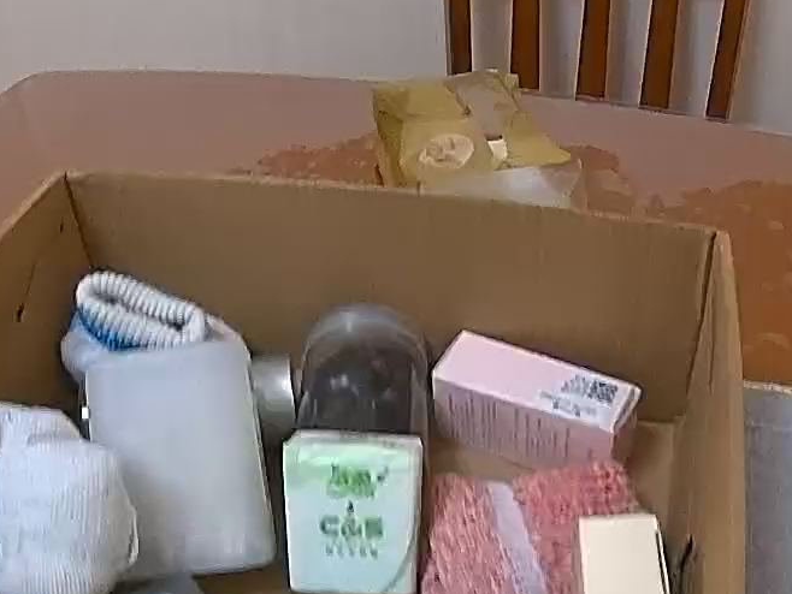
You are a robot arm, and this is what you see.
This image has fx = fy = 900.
Someone sharing the camera's viewpoint is told to glance toward the pink carton seen at <537, 398>. With 12 o'clock straight ahead, should they glance nearer 9 o'clock or 3 o'clock? -> 3 o'clock
To put the pink knitted roll seen at <513, 542> on the opposite side of the dark jar seen at <368, 374> in the camera's view, should it be moved left or right? -> left
If a sideways scanning beam hits the dark jar seen at <368, 374> after the pink knitted roll seen at <513, 542>, is it travelling toward the right or left? -> left
Someone says the pink knitted roll seen at <513, 542> is farther from the camera than the gold packet seen at <465, 146>. Are they right? -> no
